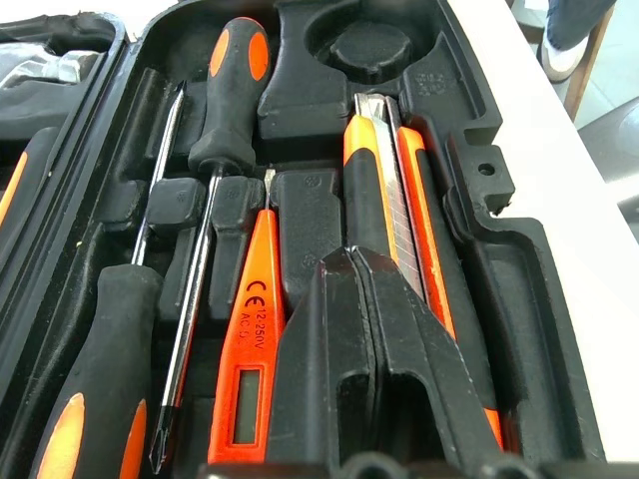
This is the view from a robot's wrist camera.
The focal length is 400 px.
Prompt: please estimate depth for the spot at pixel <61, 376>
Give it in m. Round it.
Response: Approximately 0.11 meters.

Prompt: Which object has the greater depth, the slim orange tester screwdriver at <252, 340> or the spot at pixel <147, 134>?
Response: The spot at pixel <147, 134>.

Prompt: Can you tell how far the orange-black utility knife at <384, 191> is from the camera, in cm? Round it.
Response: Approximately 13 centimeters.

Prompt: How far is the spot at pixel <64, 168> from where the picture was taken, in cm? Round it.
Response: Approximately 14 centimeters.

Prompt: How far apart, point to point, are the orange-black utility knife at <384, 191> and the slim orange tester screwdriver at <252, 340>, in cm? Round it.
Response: Approximately 6 centimeters.

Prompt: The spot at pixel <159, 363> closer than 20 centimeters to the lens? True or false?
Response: True.

